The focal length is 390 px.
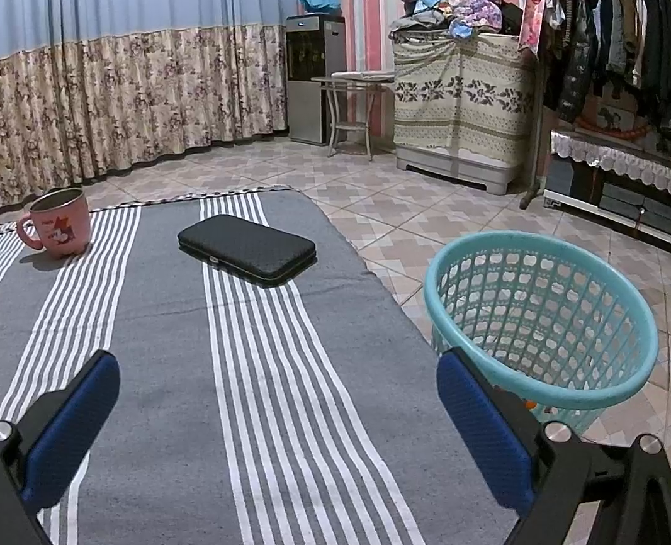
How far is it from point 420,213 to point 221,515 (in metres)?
1.70

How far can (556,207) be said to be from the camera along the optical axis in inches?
73.30

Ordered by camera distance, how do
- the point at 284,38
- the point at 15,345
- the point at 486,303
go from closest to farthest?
the point at 15,345, the point at 486,303, the point at 284,38

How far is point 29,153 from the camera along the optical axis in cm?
169.2

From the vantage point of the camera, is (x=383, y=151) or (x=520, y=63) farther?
(x=383, y=151)

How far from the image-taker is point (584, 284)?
392 millimetres

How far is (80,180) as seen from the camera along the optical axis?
2023 millimetres

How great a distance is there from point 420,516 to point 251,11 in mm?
3162

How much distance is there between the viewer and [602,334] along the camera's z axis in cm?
36.4

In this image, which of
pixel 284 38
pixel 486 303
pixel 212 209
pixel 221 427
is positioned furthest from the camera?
pixel 284 38

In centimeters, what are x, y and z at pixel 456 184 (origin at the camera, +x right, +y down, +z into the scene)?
(70.8, -49.0, 211.7)

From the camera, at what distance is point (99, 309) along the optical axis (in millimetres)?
316

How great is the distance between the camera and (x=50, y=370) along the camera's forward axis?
24.2 centimetres

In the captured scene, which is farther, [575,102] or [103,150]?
[103,150]

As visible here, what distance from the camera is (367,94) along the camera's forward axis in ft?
8.13

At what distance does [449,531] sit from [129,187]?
2373mm

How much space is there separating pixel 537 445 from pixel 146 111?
2757mm

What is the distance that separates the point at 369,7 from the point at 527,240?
107.44 inches

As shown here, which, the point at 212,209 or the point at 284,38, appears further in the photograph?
the point at 284,38

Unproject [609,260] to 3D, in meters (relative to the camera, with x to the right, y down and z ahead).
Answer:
(1.218, -0.019, 1.394)

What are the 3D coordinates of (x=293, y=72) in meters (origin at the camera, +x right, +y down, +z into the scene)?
(-0.291, -1.558, 2.738)

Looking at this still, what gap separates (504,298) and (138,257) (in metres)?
0.45

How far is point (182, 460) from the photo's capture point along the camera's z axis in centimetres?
19.7
